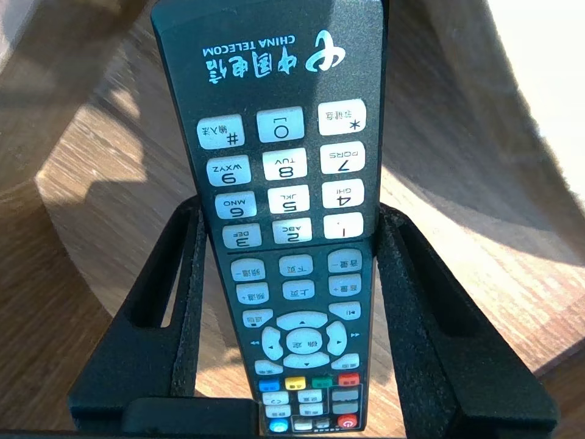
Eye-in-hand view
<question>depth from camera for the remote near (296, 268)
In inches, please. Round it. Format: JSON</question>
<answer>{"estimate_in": 5}</answer>
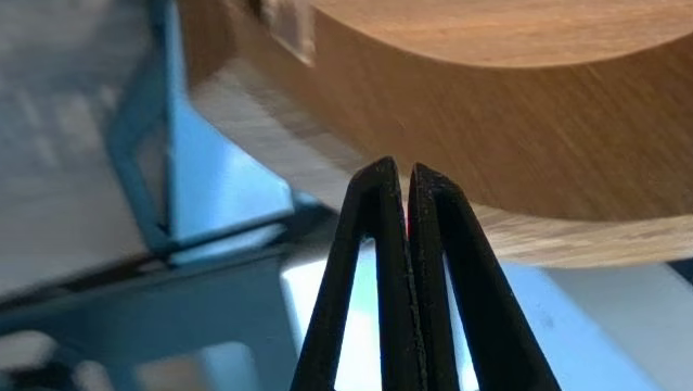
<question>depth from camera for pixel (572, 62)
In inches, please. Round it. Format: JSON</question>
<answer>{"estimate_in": 13}</answer>
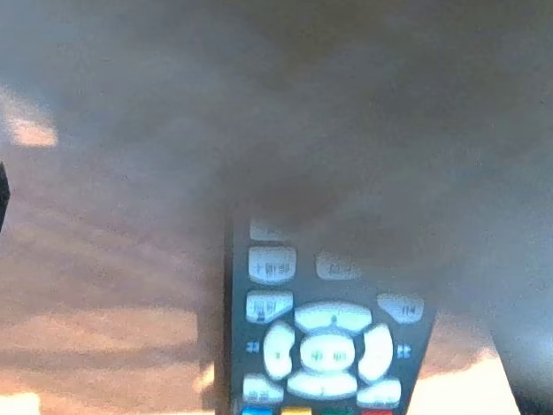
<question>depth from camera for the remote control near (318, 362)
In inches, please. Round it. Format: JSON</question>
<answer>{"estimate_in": 6}</answer>
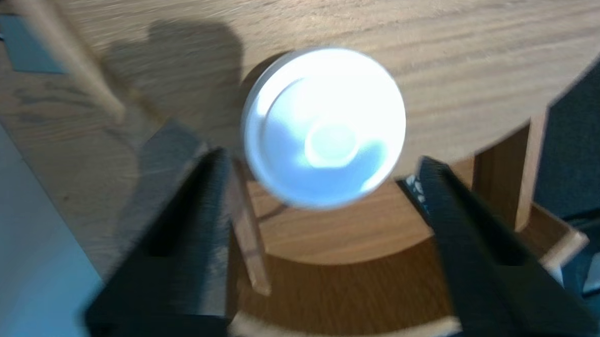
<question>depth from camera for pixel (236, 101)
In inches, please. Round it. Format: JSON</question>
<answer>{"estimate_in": 8}</answer>
